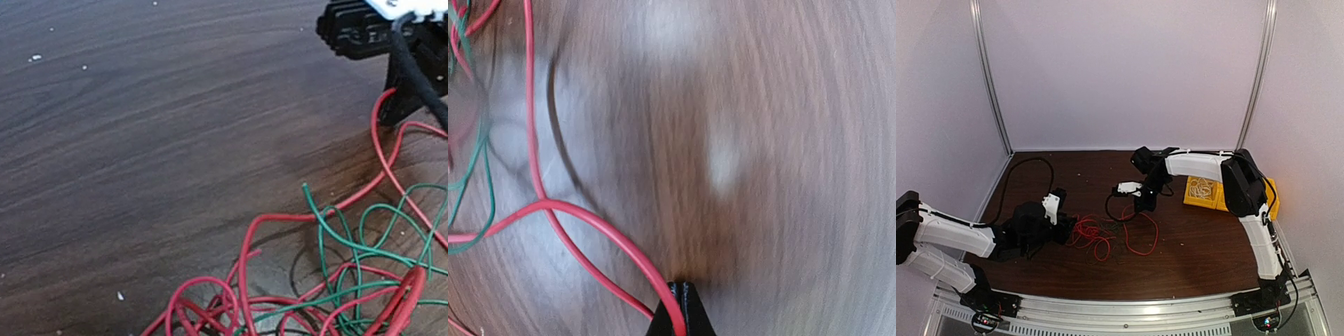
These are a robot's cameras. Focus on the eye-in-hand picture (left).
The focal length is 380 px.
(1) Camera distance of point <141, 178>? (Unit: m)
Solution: about 0.238 meters
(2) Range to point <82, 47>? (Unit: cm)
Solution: about 32.3 centimeters
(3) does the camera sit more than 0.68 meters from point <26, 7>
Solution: no
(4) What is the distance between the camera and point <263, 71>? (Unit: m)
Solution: about 0.312 meters
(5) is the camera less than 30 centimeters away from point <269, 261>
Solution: yes
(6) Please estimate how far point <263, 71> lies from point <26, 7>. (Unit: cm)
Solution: about 28.3 centimeters
